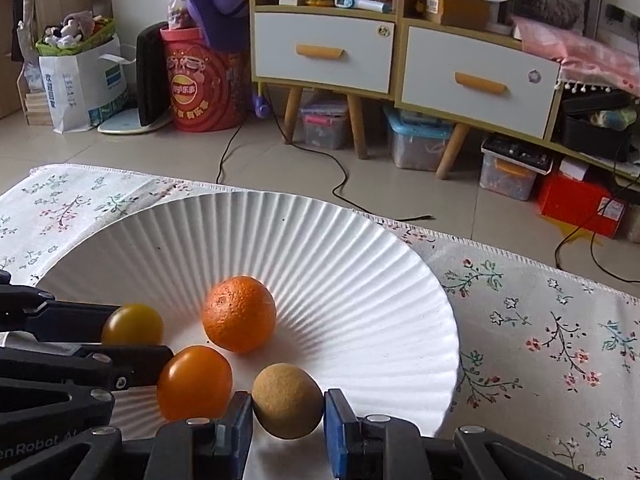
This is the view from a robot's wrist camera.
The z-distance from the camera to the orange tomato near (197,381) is 172 millimeters.
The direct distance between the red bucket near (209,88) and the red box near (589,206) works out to 1115 millimeters.
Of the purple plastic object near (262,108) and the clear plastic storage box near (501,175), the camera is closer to the clear plastic storage box.
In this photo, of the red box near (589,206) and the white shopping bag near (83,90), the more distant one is the white shopping bag.
